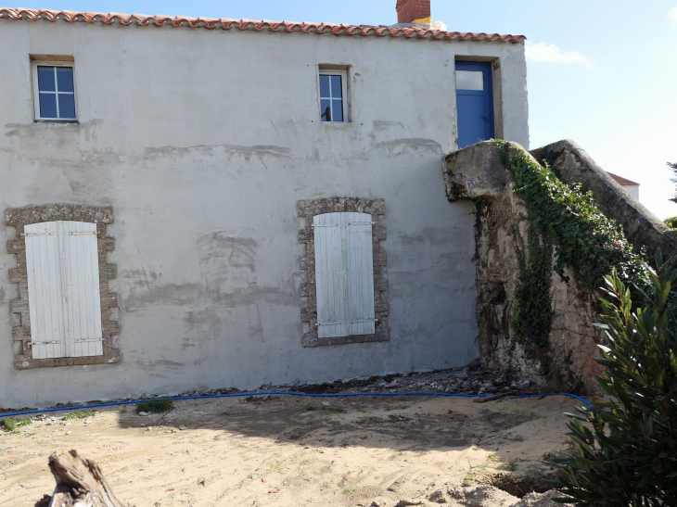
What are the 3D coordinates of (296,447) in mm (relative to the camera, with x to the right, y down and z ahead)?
(-381, 1748, 4930)

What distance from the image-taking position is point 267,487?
4.07 m

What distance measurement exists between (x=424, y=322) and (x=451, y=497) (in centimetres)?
420

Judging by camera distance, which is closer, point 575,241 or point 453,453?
point 453,453

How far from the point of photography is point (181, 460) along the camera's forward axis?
468cm

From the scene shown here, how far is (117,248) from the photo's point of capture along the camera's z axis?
6895 millimetres

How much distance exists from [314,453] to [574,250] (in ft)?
11.4

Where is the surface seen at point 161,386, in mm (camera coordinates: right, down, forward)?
(-2247, 1699, 6953)

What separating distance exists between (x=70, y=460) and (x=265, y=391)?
4521 millimetres

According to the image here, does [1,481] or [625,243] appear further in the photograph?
[625,243]

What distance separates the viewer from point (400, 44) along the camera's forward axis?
778 cm

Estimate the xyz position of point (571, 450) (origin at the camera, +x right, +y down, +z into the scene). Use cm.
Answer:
(177, 150, 415)

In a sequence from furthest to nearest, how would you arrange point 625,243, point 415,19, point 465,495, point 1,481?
point 415,19
point 625,243
point 1,481
point 465,495

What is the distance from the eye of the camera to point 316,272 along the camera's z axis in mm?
7395

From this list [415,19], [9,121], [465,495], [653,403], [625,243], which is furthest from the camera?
[415,19]

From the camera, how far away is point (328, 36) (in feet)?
24.6

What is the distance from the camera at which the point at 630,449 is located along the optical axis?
2125 millimetres

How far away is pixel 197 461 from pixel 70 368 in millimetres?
2956

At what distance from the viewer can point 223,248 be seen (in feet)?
23.5

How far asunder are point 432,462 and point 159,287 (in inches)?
165

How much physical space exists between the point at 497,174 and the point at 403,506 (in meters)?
4.68

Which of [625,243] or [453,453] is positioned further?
[625,243]

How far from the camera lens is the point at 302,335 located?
737 cm
